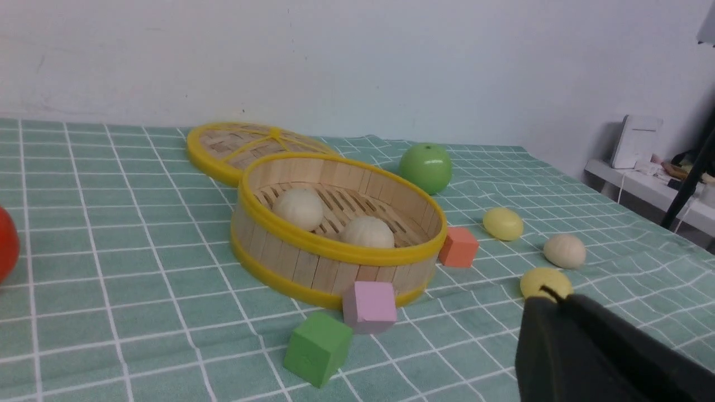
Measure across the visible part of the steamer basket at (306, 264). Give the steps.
True size ≈ 19.2 cm
Opposite edges: (236, 207), (436, 259)
Apparent size = √((436 - 236)² + (259 - 207)²) = 207 px
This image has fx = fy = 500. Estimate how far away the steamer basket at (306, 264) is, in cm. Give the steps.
Distance from the camera = focal length × true size / apparent size = 500 × 19.2 / 207 = 46.4 cm
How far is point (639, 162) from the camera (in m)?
1.424
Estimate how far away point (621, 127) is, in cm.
137.1
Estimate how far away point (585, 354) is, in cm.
9.2
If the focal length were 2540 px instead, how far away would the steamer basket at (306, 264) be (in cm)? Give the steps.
Distance from the camera = focal length × true size / apparent size = 2540 × 19.2 / 207 = 235.6 cm
